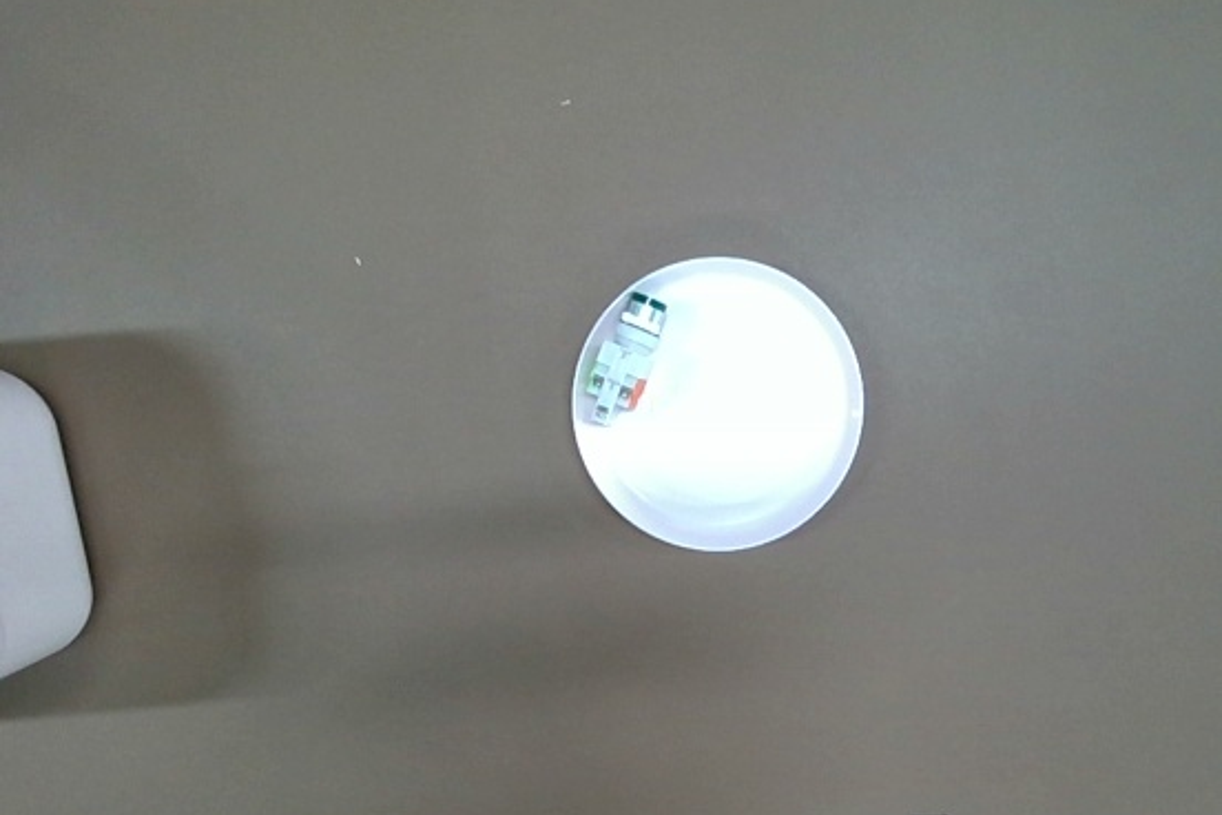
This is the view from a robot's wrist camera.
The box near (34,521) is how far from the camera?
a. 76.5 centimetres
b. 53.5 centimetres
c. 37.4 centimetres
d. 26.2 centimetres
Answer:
b. 53.5 centimetres
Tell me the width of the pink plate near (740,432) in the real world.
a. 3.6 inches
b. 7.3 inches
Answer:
b. 7.3 inches
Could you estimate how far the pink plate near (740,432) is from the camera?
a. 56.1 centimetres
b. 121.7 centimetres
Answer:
a. 56.1 centimetres
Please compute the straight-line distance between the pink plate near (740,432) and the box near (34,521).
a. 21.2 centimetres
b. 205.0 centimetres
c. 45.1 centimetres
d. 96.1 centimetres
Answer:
c. 45.1 centimetres
